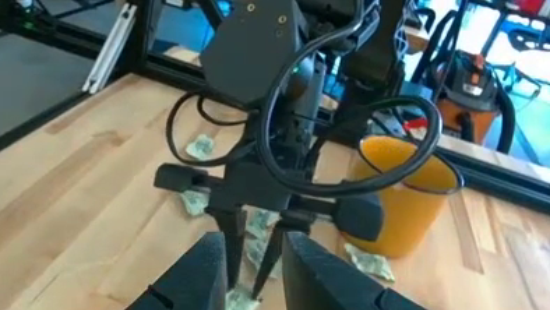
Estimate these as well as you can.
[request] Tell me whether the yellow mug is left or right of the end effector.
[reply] Right
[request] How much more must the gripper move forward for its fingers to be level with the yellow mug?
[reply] 31.9 cm
